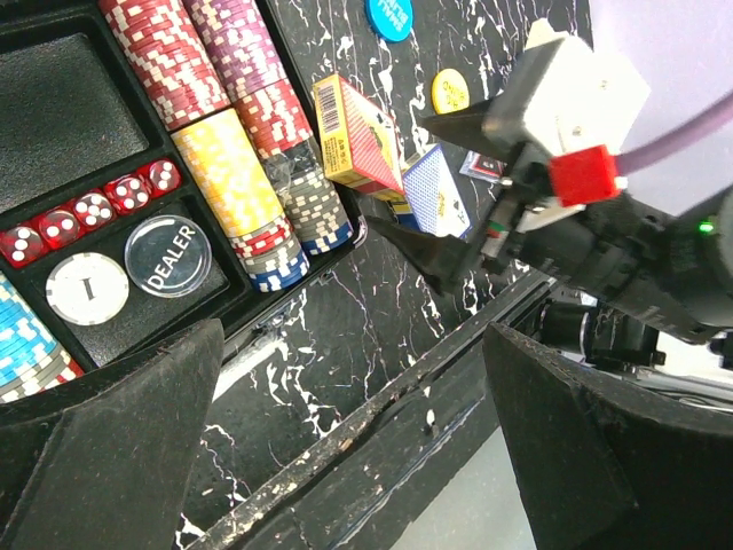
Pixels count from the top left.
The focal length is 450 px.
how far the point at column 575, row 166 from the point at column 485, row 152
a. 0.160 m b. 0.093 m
a
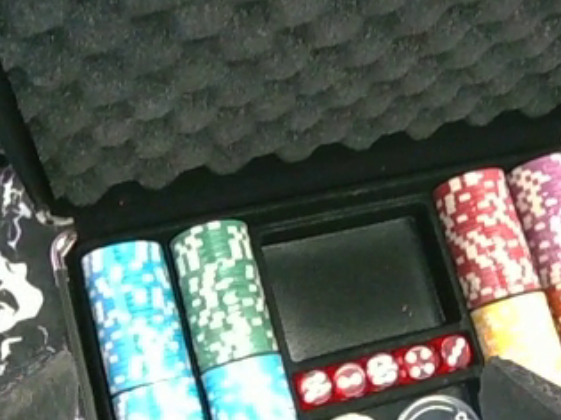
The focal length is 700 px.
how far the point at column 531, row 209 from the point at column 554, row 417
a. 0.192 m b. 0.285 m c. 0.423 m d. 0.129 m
b
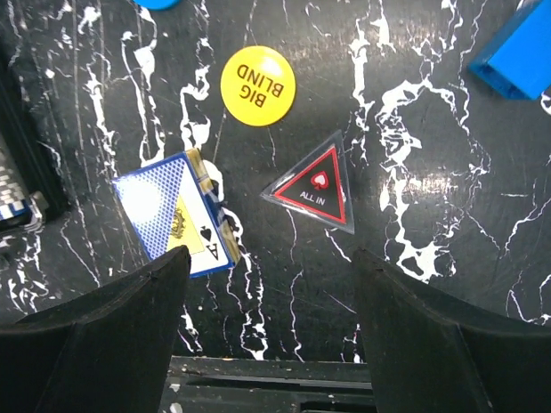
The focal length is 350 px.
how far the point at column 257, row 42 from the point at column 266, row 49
0.010 m
